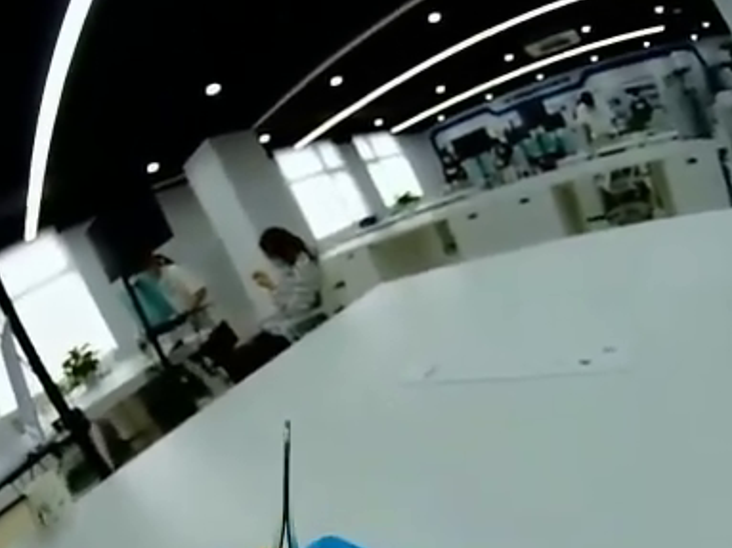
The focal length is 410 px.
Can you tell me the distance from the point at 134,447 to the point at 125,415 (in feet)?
0.825

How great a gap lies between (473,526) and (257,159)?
4408 millimetres

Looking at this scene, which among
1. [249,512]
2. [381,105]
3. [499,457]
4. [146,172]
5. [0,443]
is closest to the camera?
[499,457]

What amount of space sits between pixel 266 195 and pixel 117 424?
2.754m

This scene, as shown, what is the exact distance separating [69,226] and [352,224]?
3770mm

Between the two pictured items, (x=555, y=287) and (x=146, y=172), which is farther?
(x=146, y=172)

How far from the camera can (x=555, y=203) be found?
2263 mm

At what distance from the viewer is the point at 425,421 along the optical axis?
0.392 metres

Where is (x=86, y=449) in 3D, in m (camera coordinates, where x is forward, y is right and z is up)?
(0.669, -0.609, -0.370)

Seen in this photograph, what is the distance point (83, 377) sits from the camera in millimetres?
2343

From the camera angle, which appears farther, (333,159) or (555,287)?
(333,159)

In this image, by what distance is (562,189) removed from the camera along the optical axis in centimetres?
252.2

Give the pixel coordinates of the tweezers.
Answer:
[287, 480]

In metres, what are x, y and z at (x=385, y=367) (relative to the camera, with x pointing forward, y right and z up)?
(0.577, 0.029, -0.135)

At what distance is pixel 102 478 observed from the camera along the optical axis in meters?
0.668

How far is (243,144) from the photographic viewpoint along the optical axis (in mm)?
4134

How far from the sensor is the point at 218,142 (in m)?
3.907

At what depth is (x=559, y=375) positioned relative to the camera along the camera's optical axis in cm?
37.1
